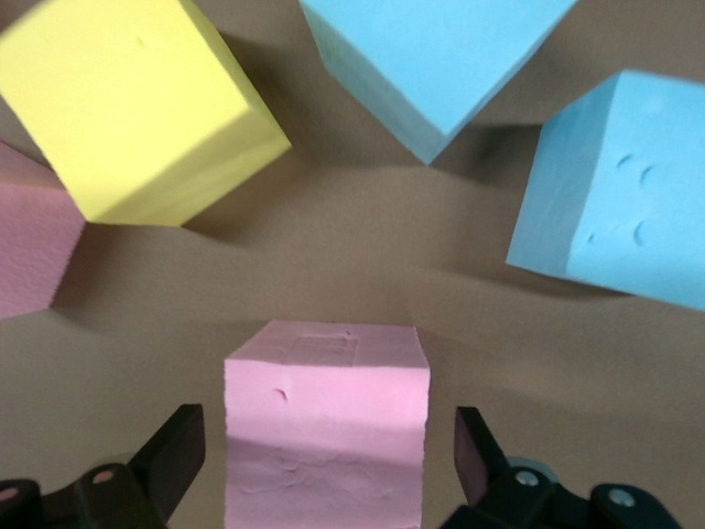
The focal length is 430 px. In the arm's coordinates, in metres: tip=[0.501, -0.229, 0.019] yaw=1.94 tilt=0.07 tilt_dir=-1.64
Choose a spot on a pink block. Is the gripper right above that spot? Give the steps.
Pink block: pixel (327, 423)
Going straight down, the gripper lands at: (329, 430)
Gap right in the picture: about 0.003 m
Gap up in the picture: about 0.017 m
Picture right, in the arm's axes = (cos(yaw), sin(yaw)) = (cos(1.94), sin(1.94)) = (-0.361, 0.933)
Picture up, in the arm's axes = (-sin(yaw), cos(yaw)) = (-0.933, -0.361)
Move = gap right * picture right + gap up * picture up = 0.003 * (-0.361, 0.933) + 0.017 * (-0.933, -0.361) = (-0.017, -0.003) m
New position = tip + move = (0.501, -0.229) + (-0.017, -0.003) = (0.484, -0.232) m
Distance to move = sqrt((-0.017)^2 + (-0.003)^2) = 0.017 m
Lined up (within 0.02 m)? 0.017 < 0.02, so yes
